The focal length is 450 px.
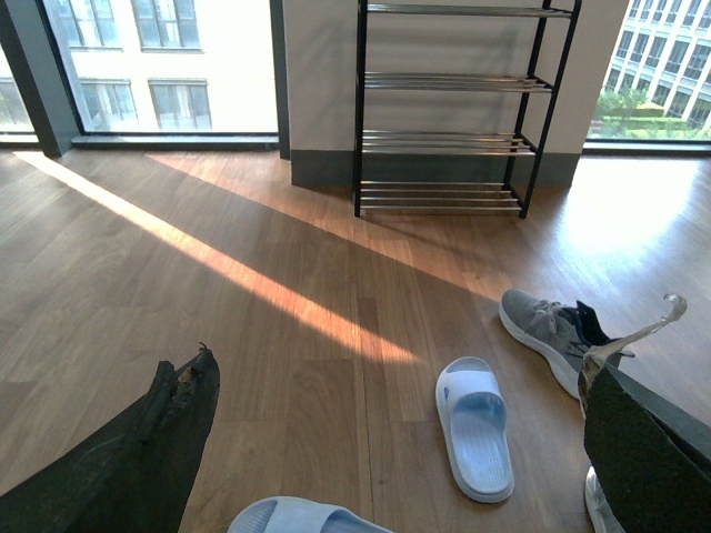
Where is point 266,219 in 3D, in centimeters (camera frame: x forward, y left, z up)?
(120.8, 24.2, 14.6)

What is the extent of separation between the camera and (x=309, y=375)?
2.446 ft

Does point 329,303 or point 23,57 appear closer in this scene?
point 329,303

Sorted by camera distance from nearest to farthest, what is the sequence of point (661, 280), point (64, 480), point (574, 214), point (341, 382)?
point (64, 480), point (341, 382), point (661, 280), point (574, 214)

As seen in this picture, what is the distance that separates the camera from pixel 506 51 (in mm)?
1150

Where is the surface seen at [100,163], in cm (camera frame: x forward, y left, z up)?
(153.2, 88.7, 38.0)

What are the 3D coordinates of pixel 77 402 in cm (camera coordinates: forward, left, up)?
(68.8, 43.5, -20.3)

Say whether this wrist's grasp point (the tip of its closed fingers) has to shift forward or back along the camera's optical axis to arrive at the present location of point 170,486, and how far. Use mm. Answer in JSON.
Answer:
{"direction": "back", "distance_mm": 22}

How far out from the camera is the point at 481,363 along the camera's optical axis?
2.398 ft

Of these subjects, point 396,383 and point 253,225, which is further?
point 253,225

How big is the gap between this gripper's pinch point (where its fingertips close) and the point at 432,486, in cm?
57.1

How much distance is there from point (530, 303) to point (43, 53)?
172.4 centimetres

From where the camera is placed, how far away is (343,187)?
1.397m

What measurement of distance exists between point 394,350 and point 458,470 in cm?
24.8

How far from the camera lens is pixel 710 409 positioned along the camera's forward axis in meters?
0.714

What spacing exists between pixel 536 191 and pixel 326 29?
0.793 metres

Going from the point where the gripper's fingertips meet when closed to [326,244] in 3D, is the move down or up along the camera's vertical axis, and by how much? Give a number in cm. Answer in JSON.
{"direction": "up", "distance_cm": 9.0}

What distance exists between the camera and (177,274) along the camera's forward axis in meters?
0.981

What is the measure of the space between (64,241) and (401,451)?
38.29 inches

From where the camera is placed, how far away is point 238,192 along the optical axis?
1.352 meters

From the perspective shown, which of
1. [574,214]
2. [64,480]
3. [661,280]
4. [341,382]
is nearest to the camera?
[64,480]

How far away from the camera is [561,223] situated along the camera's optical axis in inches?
48.21

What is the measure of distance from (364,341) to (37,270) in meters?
0.764

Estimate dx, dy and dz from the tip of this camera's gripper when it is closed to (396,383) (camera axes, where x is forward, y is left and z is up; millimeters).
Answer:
(637, -59, -163)

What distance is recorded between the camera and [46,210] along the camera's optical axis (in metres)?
1.237

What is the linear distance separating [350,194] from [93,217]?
2.364 feet

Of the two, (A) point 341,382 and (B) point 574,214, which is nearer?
(A) point 341,382
